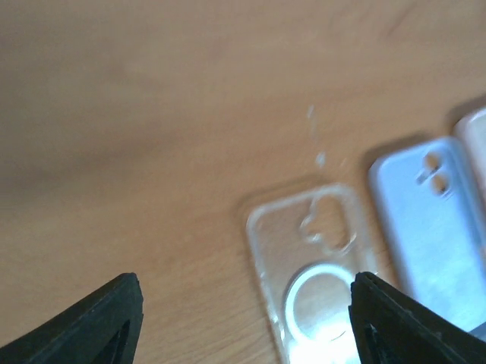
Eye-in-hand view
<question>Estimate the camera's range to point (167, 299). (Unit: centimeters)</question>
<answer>17.6 cm from the camera.</answer>
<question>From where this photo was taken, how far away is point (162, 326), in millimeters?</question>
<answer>Around 174 mm.</answer>
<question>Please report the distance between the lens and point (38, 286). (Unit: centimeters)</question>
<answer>About 16.1 cm from the camera.</answer>
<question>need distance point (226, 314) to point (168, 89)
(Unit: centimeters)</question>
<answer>Estimated: 14.5 cm.</answer>
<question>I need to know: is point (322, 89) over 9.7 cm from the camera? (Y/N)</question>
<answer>Y.</answer>
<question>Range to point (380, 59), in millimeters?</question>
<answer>Depth: 226 mm.</answer>
